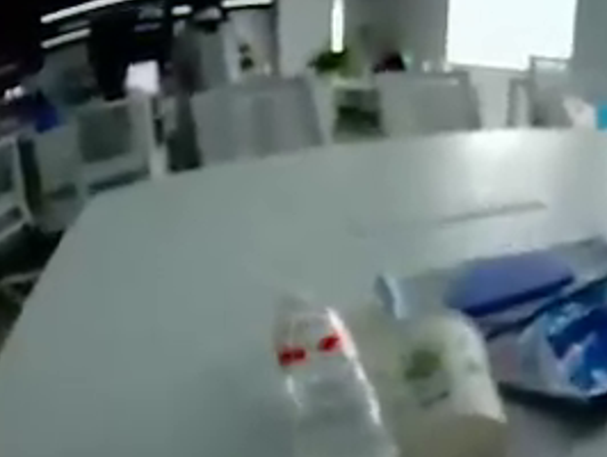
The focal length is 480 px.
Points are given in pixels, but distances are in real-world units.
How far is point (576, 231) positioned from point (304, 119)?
4.048 feet

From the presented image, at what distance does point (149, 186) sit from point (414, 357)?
89.0 cm

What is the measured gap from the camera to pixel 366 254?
54.1 centimetres

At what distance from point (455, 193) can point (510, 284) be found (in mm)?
390

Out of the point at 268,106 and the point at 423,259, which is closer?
the point at 423,259

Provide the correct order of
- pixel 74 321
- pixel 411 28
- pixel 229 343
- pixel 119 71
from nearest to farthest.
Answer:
1. pixel 229 343
2. pixel 74 321
3. pixel 119 71
4. pixel 411 28

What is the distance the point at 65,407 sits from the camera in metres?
0.35

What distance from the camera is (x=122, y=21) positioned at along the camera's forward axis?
297.1 cm

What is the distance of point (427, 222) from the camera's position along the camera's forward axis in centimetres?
61.9

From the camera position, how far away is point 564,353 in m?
0.28

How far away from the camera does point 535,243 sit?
52.7cm

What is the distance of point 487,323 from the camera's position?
0.33m

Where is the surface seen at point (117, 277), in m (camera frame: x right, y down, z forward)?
(-0.241, 0.050, 0.584)

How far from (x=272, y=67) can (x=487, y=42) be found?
2797 millimetres

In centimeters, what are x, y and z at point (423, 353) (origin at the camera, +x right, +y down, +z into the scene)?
(6.6, 6.9, 25.6)

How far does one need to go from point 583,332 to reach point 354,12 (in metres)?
6.51

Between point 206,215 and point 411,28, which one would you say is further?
point 411,28

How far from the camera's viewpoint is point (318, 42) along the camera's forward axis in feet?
18.71

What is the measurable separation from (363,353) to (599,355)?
17.7cm

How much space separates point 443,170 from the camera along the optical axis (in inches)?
34.31

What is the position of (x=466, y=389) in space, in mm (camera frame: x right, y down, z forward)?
(81, 82, 227)

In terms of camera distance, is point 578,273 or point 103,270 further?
point 103,270

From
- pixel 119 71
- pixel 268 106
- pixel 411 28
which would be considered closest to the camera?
pixel 268 106
